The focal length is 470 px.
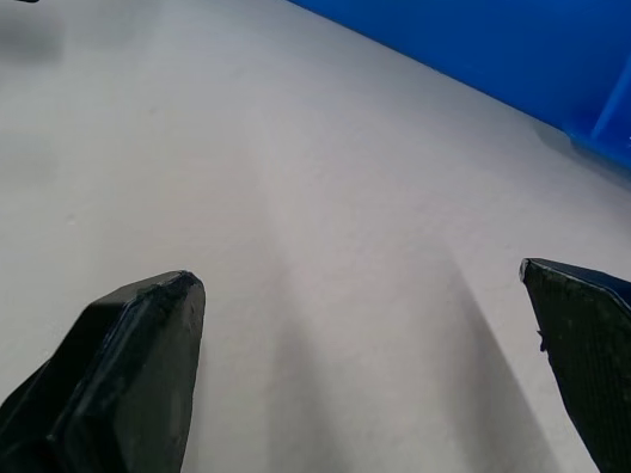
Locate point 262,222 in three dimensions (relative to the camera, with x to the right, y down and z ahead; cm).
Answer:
(-1.7, -0.4, 15.5)

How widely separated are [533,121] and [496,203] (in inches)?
2.24

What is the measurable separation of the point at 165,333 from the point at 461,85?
0.182 meters

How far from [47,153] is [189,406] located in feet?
0.419

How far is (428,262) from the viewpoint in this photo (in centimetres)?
14.6

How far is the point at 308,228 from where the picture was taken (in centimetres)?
15.4

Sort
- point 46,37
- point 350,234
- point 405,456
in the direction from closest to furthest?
point 405,456, point 350,234, point 46,37

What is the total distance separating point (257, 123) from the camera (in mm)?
188

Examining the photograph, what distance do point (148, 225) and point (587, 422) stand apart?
0.130 metres

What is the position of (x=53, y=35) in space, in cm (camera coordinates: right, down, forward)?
(-12.0, -9.2, 21.7)

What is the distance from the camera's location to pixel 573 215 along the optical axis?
0.158m

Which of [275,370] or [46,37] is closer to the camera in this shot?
[275,370]

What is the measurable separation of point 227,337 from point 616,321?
0.303 feet

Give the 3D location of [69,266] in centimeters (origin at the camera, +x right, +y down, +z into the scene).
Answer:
(-7.3, 0.9, 14.1)

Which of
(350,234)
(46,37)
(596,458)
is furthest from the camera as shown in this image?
(46,37)

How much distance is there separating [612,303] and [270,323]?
0.283 ft

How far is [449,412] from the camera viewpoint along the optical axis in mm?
116

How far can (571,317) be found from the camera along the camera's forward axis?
0.261 feet

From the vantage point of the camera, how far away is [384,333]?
0.130 meters

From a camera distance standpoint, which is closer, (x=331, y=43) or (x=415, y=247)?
(x=415, y=247)

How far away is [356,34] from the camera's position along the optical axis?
23.7 centimetres

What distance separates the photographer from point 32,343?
12.4 cm

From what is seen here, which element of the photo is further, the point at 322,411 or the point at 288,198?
the point at 288,198
